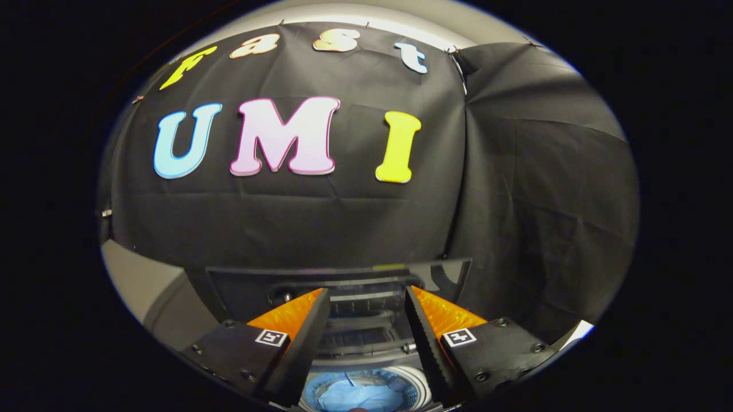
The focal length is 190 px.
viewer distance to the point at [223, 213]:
50.2 cm
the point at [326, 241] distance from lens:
66.0 cm
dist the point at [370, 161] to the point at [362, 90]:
32.8 cm
